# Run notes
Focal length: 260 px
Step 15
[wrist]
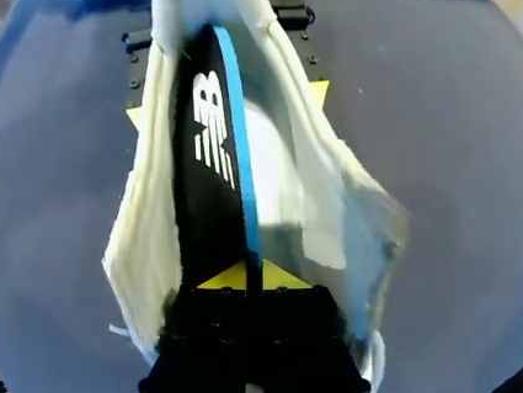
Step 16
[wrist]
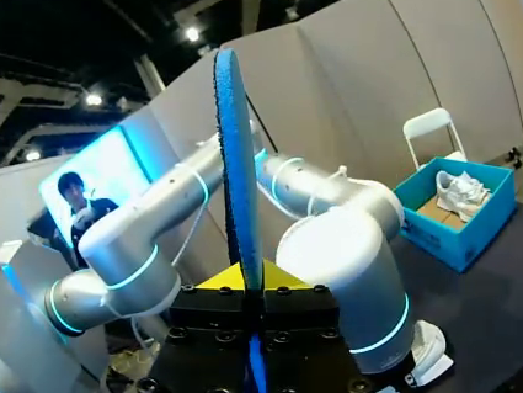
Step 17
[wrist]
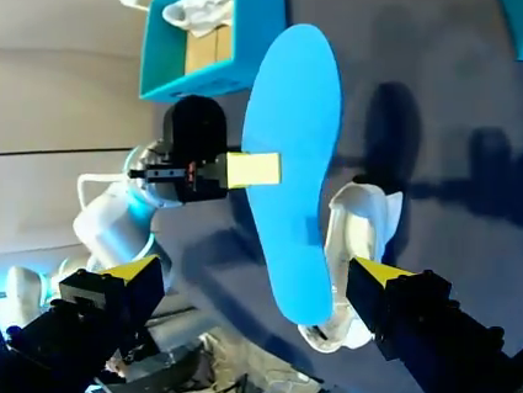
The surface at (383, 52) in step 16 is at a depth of 1.648 m.
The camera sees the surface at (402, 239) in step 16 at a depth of 0.785 m.
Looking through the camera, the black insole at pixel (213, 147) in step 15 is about 0.101 m away.
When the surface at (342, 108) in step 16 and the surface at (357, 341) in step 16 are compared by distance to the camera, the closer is the surface at (357, 341) in step 16.
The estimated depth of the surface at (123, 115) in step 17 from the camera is 1.457 m.
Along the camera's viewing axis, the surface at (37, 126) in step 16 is 3.635 m out.
